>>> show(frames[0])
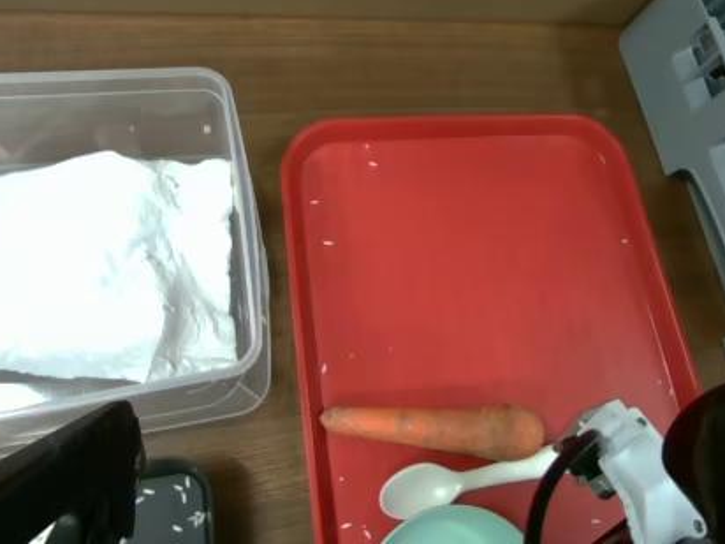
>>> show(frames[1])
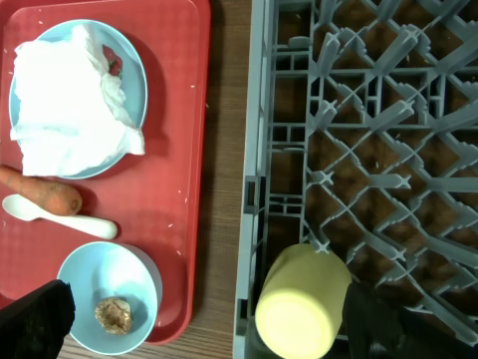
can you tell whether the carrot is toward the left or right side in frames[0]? Right.
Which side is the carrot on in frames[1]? Left.
